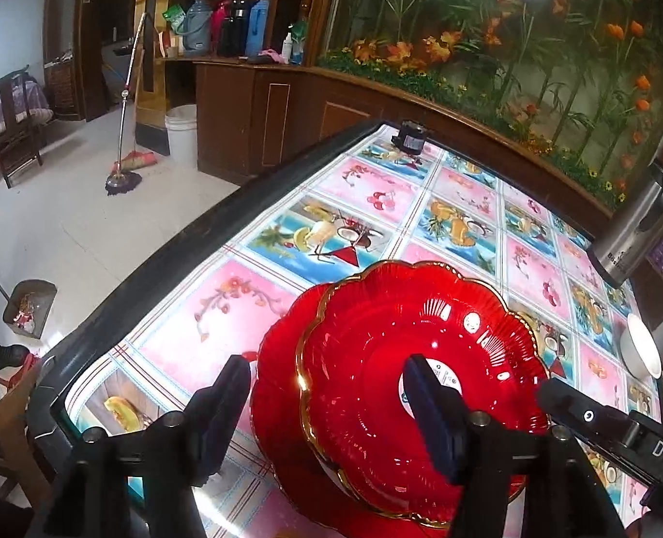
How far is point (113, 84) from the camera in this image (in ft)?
7.273

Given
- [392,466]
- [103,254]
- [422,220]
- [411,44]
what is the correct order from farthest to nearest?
[103,254] > [411,44] > [422,220] > [392,466]

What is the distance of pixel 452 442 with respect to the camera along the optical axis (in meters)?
0.066

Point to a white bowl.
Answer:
(641, 347)

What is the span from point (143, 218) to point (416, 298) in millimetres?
1557

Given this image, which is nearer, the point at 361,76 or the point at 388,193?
the point at 388,193

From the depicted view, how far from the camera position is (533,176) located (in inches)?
42.03

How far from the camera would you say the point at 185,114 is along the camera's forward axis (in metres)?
1.540

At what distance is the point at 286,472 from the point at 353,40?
1.537m

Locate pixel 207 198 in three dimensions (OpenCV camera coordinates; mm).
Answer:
(-672, -389, 1504)

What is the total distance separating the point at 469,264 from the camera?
34.8cm

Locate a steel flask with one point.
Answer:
[631, 226]

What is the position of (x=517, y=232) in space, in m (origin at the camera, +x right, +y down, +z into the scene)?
(0.325, -0.067, 0.447)

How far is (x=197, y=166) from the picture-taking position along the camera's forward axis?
1.673m

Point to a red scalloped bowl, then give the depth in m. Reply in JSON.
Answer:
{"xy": [389, 342], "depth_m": 0.171}

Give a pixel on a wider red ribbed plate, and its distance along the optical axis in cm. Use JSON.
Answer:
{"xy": [278, 400], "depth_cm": 15.3}

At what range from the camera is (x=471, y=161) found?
0.618 m

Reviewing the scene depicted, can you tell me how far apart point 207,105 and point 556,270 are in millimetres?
1678

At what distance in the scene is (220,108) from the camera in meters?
1.335

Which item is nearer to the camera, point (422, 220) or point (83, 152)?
point (422, 220)

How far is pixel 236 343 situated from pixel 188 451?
0.538 feet
